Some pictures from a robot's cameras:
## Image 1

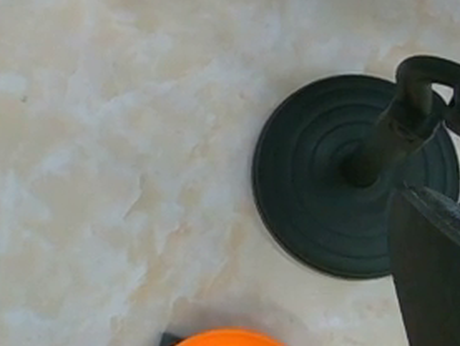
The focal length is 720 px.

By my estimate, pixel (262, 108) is 41.6cm from the camera.
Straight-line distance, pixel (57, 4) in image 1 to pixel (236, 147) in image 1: 14.1cm.
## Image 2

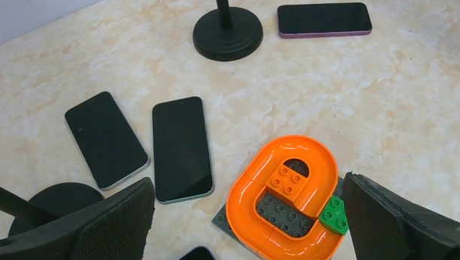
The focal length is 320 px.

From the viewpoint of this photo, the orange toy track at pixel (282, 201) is 35.5cm away.
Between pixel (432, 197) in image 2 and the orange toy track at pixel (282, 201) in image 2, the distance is 17.3cm.
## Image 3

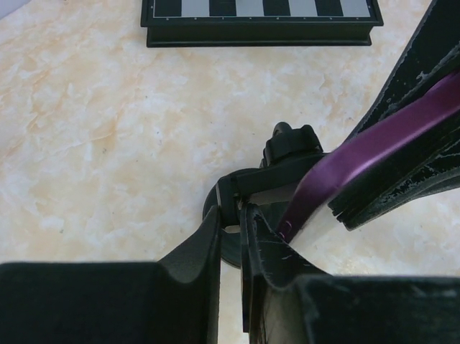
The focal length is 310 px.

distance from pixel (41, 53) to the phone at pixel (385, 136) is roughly 47.7cm
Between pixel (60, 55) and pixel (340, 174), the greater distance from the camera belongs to pixel (60, 55).
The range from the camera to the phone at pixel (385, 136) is 7.1cm.
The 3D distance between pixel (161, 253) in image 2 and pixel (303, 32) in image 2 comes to 37.8cm.
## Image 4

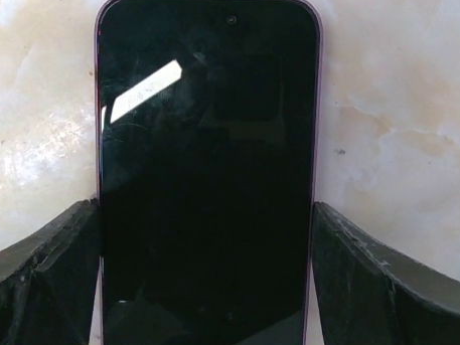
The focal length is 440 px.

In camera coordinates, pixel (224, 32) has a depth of 13.7cm.
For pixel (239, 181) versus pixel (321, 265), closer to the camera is pixel (321, 265).
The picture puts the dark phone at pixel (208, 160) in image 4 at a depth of 14.6cm.
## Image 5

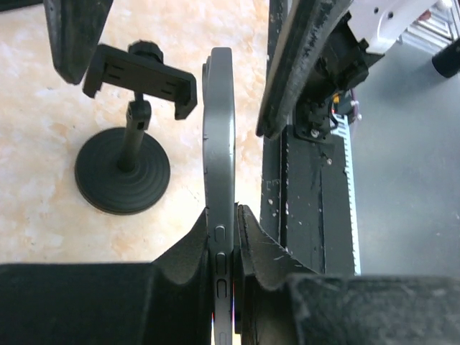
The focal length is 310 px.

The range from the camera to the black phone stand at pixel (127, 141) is 30.1cm.
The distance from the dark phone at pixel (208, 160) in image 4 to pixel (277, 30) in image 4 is 4.8cm.
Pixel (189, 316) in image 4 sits 15.6cm from the camera.
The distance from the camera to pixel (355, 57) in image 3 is 43.0cm.
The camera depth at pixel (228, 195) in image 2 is 35.3cm.
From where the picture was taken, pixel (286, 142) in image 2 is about 37.9cm away.
